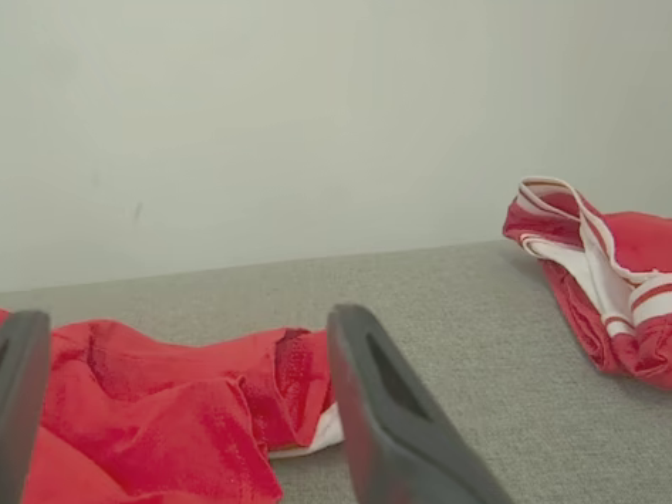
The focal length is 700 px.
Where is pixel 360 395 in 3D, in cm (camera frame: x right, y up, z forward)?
(0.3, -1.9, 9.1)

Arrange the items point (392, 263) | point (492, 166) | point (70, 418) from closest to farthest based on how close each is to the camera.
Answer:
point (70, 418) < point (392, 263) < point (492, 166)

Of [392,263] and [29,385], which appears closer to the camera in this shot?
[29,385]

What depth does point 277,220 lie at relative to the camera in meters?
0.639

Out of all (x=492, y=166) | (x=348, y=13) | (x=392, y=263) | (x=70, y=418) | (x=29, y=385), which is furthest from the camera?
(x=492, y=166)

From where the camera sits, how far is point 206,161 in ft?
2.015

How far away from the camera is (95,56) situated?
57.3 centimetres

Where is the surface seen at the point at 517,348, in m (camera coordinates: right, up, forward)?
(0.086, -0.047, 0.352)

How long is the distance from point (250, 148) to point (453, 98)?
175mm

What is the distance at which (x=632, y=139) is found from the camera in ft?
2.116

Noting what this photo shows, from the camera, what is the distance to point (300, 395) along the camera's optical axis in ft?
0.908

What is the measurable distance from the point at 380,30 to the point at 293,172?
135mm

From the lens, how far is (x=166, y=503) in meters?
0.228

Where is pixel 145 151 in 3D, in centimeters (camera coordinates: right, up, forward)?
(-16.9, 9.1, 60.5)

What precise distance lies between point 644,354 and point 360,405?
0.244 meters

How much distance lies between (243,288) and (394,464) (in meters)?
0.363

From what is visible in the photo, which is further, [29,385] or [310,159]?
[310,159]

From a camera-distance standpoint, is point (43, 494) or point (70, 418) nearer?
point (43, 494)

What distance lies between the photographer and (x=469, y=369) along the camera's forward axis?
33.6cm

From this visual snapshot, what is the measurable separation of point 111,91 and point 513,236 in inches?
13.84

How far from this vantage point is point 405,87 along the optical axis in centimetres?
61.1

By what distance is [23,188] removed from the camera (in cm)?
60.4

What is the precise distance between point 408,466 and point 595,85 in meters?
0.604
